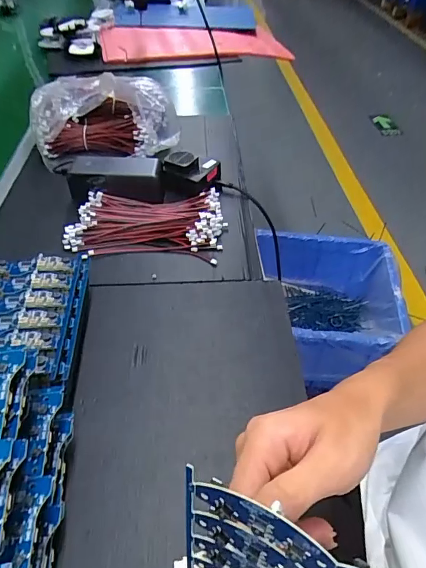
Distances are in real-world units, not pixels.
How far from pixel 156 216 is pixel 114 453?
1.047 feet

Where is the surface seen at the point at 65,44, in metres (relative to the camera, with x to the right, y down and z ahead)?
(-0.375, -0.612, 1.088)

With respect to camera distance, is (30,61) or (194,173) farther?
(30,61)

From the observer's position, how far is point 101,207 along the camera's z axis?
1.843 feet

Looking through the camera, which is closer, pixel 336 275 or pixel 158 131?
pixel 158 131

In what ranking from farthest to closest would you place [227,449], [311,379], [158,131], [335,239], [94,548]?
1. [335,239]
2. [311,379]
3. [158,131]
4. [227,449]
5. [94,548]

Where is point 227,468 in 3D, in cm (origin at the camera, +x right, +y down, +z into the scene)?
(1.3, 15.9, 35.0)

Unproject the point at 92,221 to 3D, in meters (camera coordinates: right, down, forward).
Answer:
(-0.157, -0.082, 0.549)

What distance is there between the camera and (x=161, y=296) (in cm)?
48.9

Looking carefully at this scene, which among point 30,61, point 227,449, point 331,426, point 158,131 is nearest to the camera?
point 331,426

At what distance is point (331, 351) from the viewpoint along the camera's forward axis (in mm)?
1070

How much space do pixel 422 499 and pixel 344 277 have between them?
1026mm

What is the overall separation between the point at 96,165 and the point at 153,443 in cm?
40.9

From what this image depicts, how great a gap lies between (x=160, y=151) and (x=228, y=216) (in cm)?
19.9

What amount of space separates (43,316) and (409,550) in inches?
16.22

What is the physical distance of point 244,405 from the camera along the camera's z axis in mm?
389

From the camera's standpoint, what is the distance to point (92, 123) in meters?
0.721

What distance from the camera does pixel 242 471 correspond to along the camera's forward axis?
21.6 centimetres

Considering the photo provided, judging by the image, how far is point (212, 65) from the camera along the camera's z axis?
1.104m

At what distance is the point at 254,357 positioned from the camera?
429 mm

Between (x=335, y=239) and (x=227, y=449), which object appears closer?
(x=227, y=449)

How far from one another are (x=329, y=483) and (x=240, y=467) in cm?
4.7

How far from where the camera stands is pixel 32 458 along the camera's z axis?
27.5cm
